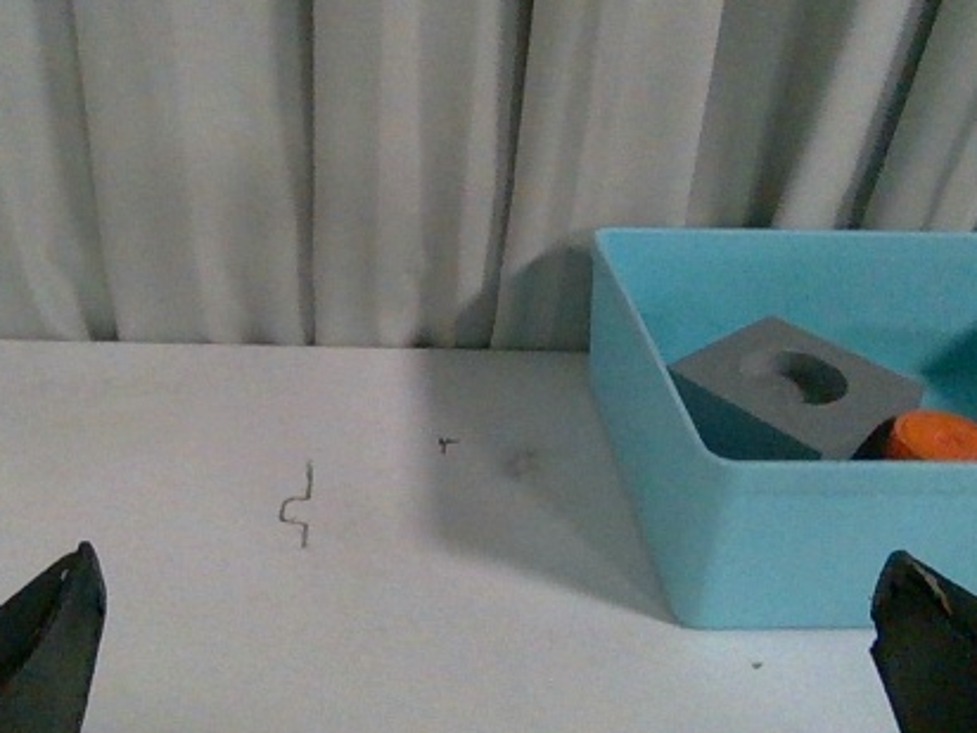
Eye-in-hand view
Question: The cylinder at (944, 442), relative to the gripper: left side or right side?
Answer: right

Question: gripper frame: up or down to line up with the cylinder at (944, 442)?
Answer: down

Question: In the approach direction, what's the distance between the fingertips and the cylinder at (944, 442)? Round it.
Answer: ~27 centimeters

